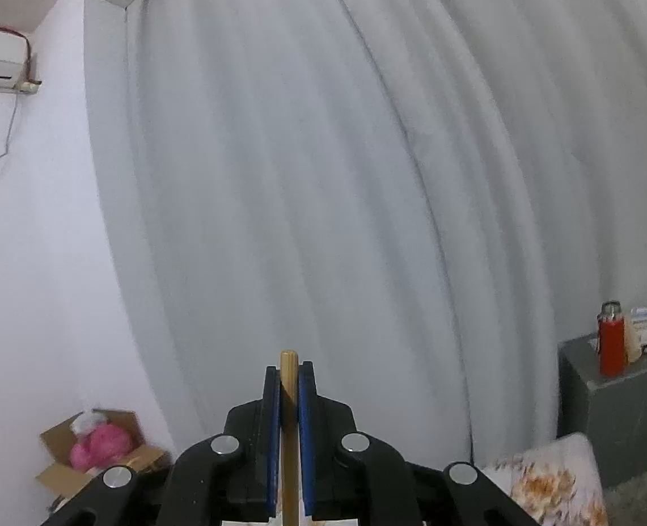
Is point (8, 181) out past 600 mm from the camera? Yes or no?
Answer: yes
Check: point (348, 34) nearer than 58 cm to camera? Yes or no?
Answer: no
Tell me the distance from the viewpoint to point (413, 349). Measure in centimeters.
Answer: 89 cm
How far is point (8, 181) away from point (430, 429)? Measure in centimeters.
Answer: 200 cm
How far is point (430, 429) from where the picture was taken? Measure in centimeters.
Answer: 89 cm
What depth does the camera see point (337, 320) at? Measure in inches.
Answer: 37 in
